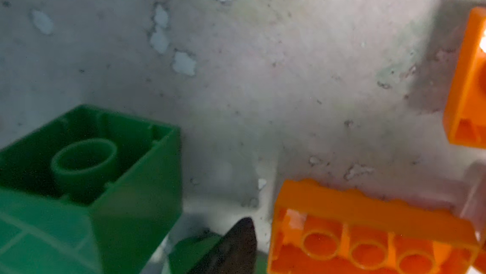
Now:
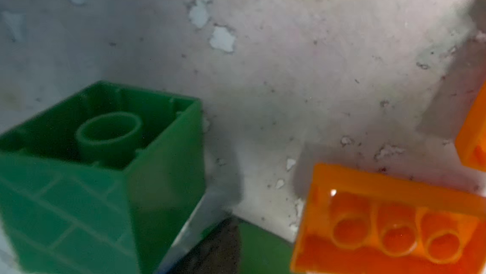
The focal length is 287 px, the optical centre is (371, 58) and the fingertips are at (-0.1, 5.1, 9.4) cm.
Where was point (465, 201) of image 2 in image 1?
[438, 226]
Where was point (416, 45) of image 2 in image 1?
[375, 64]
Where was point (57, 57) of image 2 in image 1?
[32, 84]
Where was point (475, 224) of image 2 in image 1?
[449, 248]
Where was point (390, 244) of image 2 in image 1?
[361, 258]
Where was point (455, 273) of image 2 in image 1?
out of view
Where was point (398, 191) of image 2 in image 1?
[366, 212]
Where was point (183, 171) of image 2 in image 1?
[160, 196]
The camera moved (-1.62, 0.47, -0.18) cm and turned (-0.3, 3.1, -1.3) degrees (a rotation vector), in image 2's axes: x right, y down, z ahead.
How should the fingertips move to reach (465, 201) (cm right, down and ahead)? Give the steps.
Match in image 1: (438, 226)
Lens distortion: small
Without the rotation = (438, 226) rotated by (0.3, -3.1, 1.3) degrees = (418, 223)
Parallax in x = 418 - 465 = -47 px
Pixels from centre = 418 - 371 = 47 px
Depth = (focal length * move right - pixels from centre * move ahead) / parallax = (287 * (-1.62) - 47 * (-0.18)) / (-47) = (-464.94 - (-8.46)) / (-47) = -456.48 / (-47) = 9.7 cm
Right of the camera ~ 3.2 cm
Down from the camera ~ 4.5 cm
From the fingertips = (right, down, depth) - fingertips = (3.2, 4.5, 9.7) - (-0.1, 5.1, 9.4) = (3.3, -0.6, 0.3) cm
Between the fingers? maybe
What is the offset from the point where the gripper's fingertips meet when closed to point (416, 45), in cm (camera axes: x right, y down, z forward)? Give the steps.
Match in image 1: (375, 64)
Lens distortion: small
Without the rotation = (375, 64) rotated by (0.3, -3.1, 1.3) degrees = (359, 62)
Parallax in x = 359 - 416 = -57 px
Pixels from centre = 359 - 371 = -12 px
Depth = (focal length * move right - pixels from centre * move ahead) / parallax = (287 * (-1.62) - (-12) * (-0.18)) / (-57) = (-464.94 - 2.16) / (-57) = -467.1 / (-57) = 8.2 cm
Right of the camera = (x - centre x) * depth / focal length = (416 - 371) * 8.2 / 287 = 1.3 cm
Down from the camera = (y - centre y) * depth / focal length = (45 - 58) * 8.2 / 287 = -0.4 cm
From the fingertips = (right, down, depth) - fingertips = (1.3, -0.4, 8.2) - (-0.1, 5.1, 9.4) = (1.4, -5.5, -1.2) cm
Between the fingers? no
